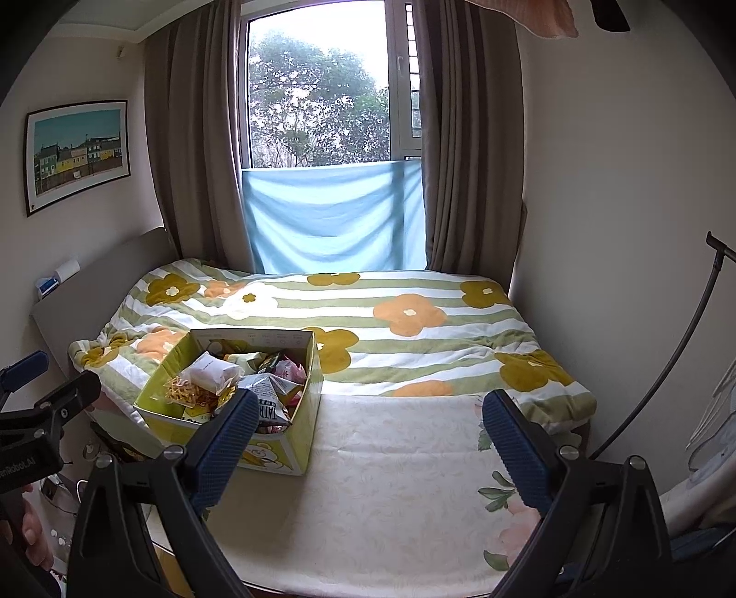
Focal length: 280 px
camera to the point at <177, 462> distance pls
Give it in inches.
Approximately 2.6 in.

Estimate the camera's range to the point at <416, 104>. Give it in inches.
Approximately 48.5 in.

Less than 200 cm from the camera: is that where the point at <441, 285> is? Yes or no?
Yes.

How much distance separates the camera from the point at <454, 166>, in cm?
Approximately 124.4 cm.

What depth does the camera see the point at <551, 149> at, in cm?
Approximately 89.3 cm.

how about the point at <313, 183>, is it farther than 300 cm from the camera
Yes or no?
No.

